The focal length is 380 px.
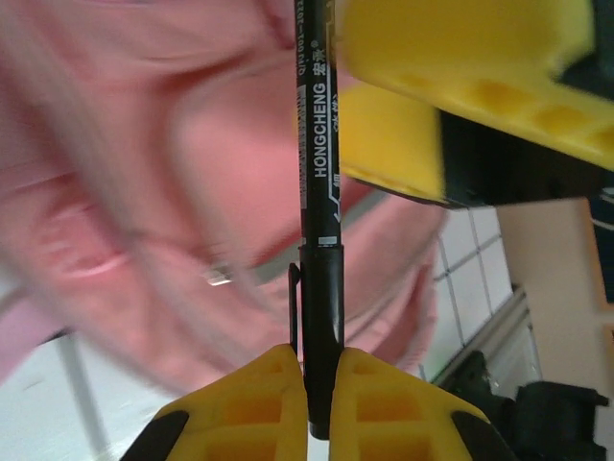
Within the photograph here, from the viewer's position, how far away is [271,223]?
0.642 feet

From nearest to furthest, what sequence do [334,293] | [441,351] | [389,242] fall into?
[334,293], [389,242], [441,351]

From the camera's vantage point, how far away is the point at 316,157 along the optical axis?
8.4 centimetres

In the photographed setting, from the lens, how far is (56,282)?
0.527 feet

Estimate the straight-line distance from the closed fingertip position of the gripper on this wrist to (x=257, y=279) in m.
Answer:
0.102

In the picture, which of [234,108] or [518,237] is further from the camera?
[518,237]

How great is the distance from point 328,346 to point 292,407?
21 millimetres

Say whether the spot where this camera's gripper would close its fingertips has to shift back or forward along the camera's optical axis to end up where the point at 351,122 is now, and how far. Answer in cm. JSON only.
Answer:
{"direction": "forward", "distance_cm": 4.8}

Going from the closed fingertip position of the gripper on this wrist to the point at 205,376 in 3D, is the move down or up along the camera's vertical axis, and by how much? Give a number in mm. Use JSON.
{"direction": "down", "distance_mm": 40}

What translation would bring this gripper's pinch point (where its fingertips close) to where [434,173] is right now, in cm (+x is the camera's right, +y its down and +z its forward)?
(4.9, -5.7, 5.4)

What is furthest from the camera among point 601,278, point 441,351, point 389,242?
point 601,278

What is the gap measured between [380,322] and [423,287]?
2.18 inches

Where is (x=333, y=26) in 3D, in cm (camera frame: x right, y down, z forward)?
(0.6, -4.5, 8.2)

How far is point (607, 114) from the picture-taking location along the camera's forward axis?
61 millimetres

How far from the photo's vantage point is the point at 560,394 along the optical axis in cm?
35.2

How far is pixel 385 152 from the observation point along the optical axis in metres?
0.145

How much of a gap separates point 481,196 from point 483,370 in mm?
424

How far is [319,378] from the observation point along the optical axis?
84 mm

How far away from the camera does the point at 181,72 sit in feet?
0.581

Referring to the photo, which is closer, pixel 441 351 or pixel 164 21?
pixel 164 21

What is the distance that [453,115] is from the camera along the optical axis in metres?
0.148

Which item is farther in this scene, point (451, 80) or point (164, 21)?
point (164, 21)

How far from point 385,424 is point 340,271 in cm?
3.4

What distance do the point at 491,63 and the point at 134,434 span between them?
0.800ft

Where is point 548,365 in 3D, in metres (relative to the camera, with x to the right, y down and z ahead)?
(0.424, 0.231, 0.655)

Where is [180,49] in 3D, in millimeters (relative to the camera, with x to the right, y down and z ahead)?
(-59, -87, 179)

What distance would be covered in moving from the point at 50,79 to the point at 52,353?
0.133 meters
